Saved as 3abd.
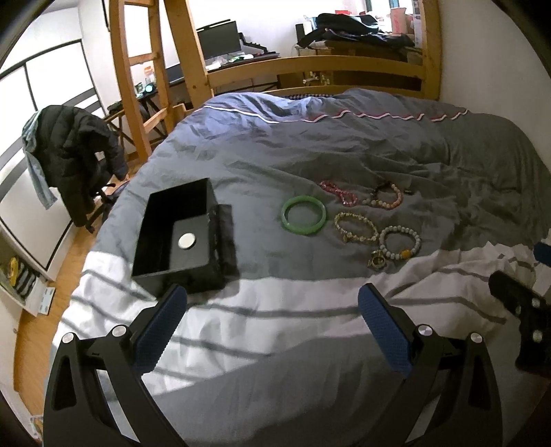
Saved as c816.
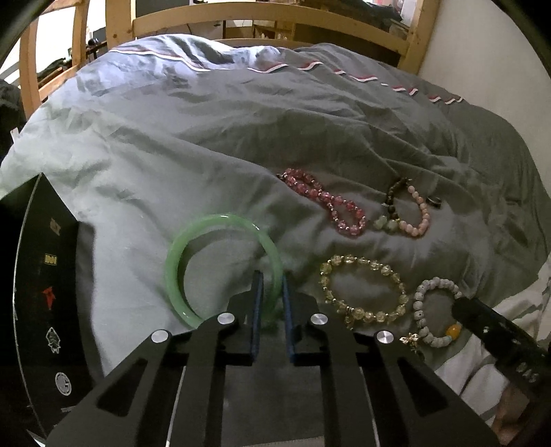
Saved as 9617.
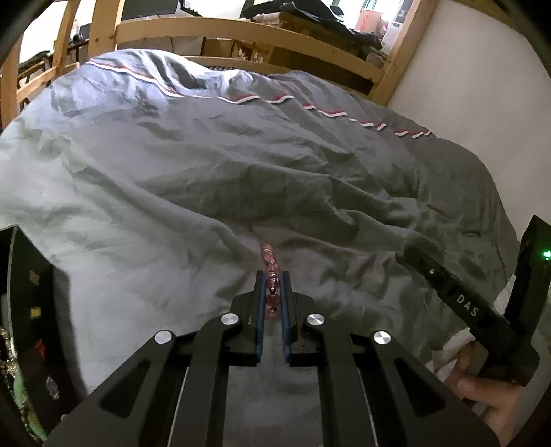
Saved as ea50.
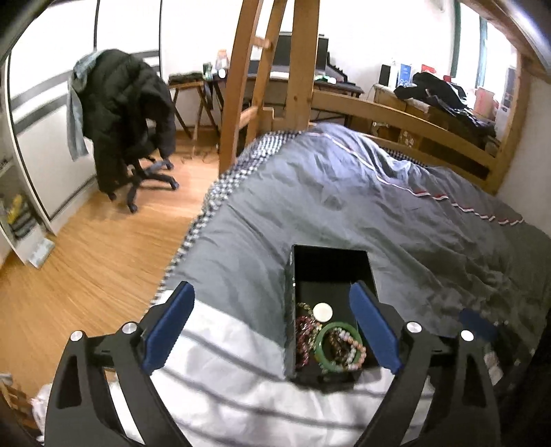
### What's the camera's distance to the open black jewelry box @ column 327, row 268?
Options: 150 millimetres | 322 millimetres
322 millimetres

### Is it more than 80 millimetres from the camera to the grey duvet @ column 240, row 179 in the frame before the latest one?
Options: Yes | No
Yes

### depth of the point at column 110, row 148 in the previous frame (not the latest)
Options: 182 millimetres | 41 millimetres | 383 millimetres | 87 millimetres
182 millimetres

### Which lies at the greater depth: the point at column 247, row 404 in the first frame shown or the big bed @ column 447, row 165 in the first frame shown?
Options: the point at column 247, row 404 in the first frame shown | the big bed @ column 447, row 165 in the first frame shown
the big bed @ column 447, row 165 in the first frame shown

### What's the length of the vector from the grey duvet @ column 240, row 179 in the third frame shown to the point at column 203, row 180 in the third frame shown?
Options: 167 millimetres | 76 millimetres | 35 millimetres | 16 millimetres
35 millimetres

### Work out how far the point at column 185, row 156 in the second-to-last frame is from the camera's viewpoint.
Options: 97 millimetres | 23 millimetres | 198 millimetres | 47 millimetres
198 millimetres

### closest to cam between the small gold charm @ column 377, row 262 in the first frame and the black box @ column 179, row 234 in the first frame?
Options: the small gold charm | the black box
the small gold charm

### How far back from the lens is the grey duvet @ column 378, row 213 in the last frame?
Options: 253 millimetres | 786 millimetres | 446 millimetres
446 millimetres

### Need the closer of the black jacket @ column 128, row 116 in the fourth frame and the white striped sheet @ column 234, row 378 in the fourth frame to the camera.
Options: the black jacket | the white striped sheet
the white striped sheet

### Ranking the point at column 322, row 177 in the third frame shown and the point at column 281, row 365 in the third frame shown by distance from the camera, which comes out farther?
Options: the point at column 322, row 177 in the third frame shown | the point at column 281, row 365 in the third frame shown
the point at column 322, row 177 in the third frame shown

